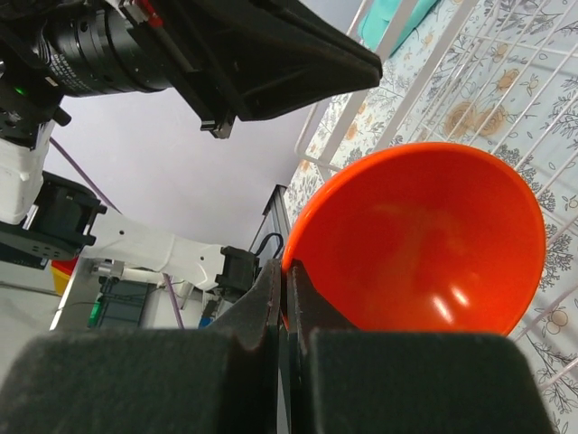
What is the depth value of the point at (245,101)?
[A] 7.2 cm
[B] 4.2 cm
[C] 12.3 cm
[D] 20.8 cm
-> D
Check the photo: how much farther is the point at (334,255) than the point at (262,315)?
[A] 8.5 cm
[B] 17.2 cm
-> A
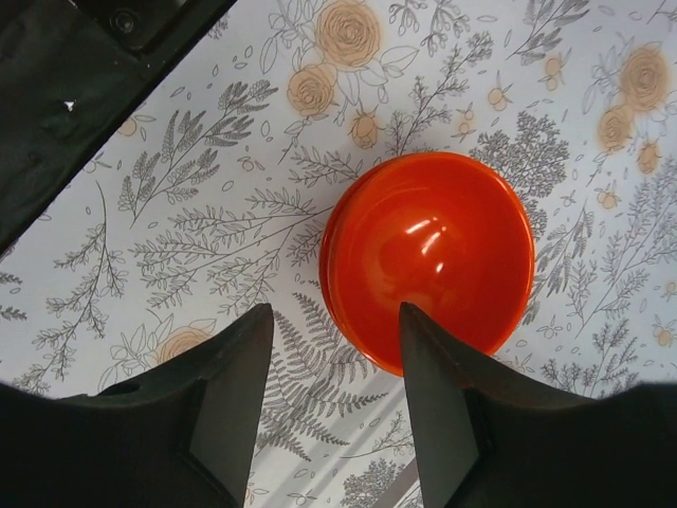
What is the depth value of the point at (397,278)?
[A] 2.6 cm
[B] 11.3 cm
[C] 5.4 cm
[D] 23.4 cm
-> D
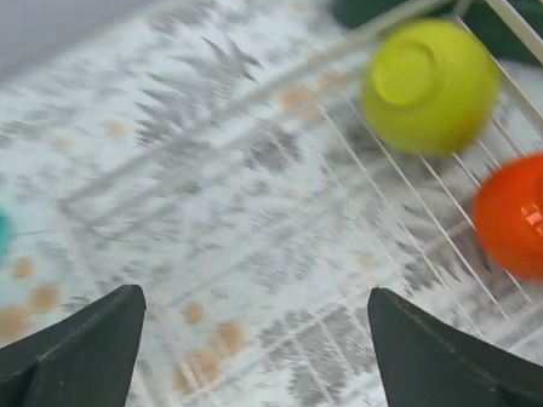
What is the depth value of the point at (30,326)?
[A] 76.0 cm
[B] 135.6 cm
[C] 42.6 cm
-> C
